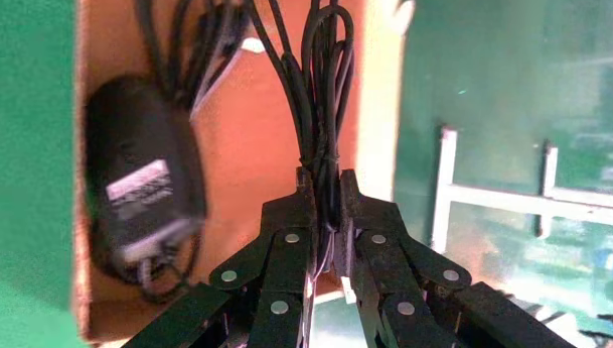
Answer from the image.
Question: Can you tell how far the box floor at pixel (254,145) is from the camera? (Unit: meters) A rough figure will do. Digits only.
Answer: 0.32

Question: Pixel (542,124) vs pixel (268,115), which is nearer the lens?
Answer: pixel (268,115)

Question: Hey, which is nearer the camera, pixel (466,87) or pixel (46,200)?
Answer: pixel (46,200)

